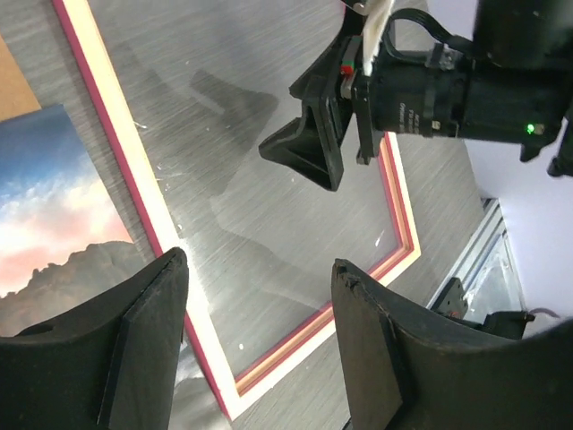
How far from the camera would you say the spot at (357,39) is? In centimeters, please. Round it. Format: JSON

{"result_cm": 26}

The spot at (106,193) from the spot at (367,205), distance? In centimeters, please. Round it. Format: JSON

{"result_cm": 31}

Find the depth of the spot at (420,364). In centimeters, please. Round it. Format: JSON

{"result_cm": 7}

